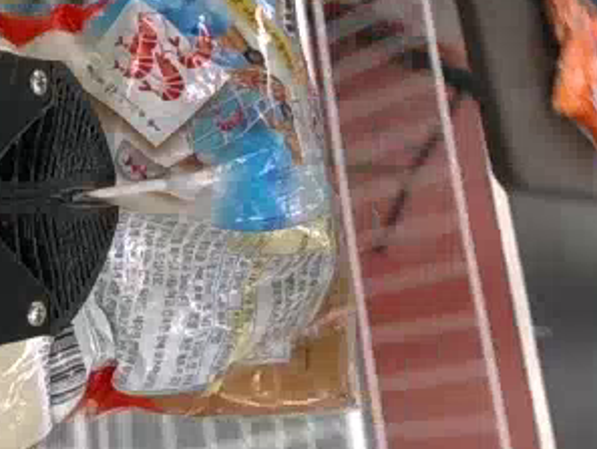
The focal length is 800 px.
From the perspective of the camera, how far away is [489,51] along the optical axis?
3.742 feet

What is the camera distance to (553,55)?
4.268 ft

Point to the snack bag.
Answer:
(210,298)

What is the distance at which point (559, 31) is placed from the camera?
1.285m

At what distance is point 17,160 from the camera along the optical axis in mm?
154

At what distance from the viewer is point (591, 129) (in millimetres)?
1287
